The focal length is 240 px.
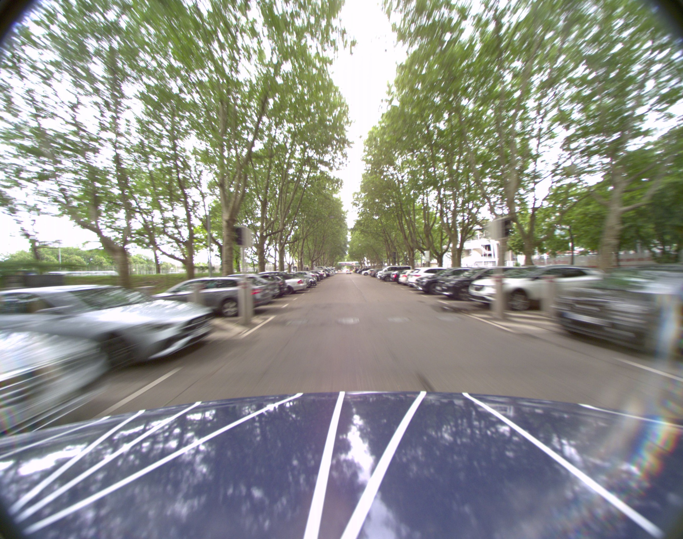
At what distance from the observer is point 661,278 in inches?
196

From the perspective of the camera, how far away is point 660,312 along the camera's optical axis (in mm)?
3726

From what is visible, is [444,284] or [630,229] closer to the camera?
[444,284]

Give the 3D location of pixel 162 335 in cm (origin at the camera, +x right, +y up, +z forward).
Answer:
(-316, -111, 420)

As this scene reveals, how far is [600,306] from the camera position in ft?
14.7

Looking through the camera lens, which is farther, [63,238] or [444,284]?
[63,238]

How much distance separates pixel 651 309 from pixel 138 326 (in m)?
8.38

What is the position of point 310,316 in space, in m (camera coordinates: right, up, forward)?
(-1.18, -1.61, 8.66)

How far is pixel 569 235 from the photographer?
1842 inches

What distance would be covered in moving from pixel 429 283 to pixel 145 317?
1266cm

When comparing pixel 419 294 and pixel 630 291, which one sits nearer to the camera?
pixel 630 291

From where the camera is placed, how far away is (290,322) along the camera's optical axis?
786 centimetres

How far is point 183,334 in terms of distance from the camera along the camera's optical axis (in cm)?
449

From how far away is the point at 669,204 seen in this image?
27101mm

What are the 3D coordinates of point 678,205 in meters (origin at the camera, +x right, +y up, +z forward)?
(39.52, 7.90, 28.27)

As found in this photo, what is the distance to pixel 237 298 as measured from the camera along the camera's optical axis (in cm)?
845

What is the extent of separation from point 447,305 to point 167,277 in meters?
29.7

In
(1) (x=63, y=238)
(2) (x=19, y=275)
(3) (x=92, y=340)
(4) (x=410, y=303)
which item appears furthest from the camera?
(1) (x=63, y=238)

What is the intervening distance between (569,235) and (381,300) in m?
56.0

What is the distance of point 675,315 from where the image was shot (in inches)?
150

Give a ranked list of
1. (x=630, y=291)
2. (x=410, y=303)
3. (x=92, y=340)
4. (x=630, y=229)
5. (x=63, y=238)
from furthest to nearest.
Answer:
(x=630, y=229), (x=63, y=238), (x=410, y=303), (x=630, y=291), (x=92, y=340)

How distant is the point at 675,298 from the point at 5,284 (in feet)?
72.4

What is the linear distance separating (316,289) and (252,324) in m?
12.6
